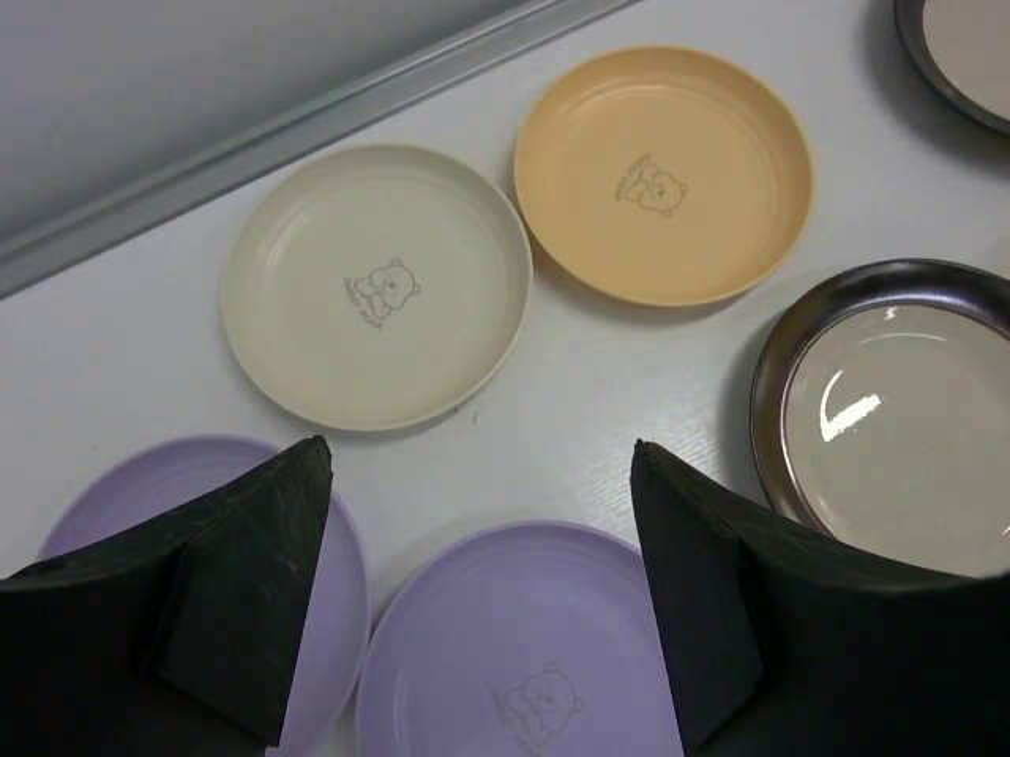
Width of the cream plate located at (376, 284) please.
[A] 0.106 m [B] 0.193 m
[B] 0.193 m
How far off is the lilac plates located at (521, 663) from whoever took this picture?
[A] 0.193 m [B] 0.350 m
[B] 0.350 m
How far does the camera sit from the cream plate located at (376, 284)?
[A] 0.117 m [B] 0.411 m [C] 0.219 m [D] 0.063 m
[B] 0.411 m
